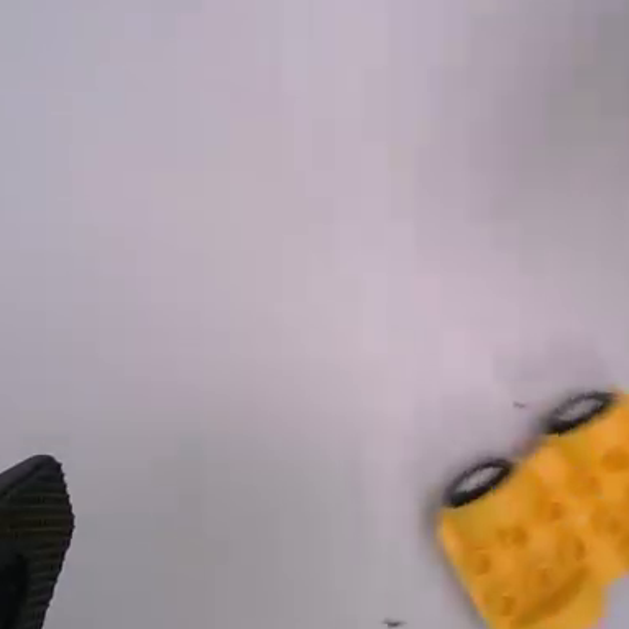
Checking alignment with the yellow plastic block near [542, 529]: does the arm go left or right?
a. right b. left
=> a
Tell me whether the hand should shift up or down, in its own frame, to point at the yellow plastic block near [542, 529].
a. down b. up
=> a
